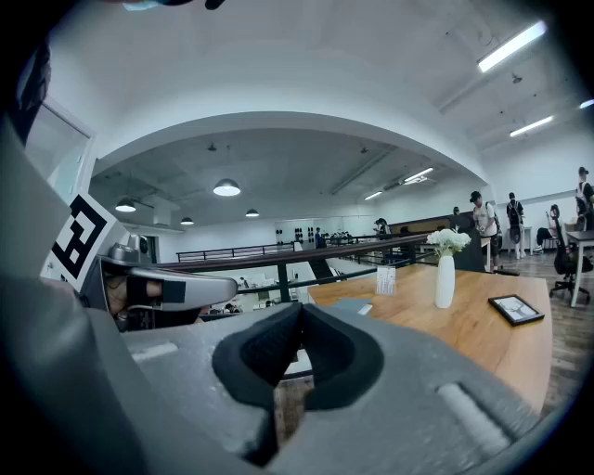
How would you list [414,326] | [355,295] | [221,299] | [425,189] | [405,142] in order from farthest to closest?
1. [425,189]
2. [405,142]
3. [355,295]
4. [414,326]
5. [221,299]

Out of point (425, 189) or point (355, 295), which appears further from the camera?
point (425, 189)

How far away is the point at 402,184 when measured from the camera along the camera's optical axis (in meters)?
4.66

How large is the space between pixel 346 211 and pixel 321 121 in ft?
15.60

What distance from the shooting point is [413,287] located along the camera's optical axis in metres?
0.62

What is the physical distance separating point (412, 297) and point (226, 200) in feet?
19.18

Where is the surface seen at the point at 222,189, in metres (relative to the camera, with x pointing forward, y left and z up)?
(2.449, 1.497, 0.847)

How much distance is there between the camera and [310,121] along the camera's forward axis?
1.16 meters

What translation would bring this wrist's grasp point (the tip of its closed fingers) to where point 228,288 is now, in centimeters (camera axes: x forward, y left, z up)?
(2.5, 6.7, -0.4)

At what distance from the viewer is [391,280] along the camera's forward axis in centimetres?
61.5

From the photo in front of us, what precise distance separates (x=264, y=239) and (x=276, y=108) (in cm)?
481.2

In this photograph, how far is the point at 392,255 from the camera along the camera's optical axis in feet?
10.30

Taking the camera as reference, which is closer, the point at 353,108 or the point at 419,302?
the point at 419,302

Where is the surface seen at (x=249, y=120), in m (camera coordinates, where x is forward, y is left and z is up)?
(1.070, 0.477, 1.070)

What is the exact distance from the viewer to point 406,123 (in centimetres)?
132.1

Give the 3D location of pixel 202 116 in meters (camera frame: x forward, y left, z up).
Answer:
(0.901, 0.884, 1.068)

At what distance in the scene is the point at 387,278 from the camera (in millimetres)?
630

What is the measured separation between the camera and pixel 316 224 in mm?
5592

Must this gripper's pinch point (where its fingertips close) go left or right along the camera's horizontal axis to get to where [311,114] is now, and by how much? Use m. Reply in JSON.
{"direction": "right", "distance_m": 0.114}

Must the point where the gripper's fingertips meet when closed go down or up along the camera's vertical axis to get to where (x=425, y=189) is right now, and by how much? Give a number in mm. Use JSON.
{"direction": "up", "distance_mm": 1769}

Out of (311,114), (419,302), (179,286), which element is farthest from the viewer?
(311,114)

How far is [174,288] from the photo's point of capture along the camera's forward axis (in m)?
0.09

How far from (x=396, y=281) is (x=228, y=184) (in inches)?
110.86

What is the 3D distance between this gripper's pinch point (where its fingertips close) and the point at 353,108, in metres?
1.86

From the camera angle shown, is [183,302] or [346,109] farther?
[346,109]

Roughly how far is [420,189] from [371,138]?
16.602 feet

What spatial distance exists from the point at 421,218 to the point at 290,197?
524.9 centimetres
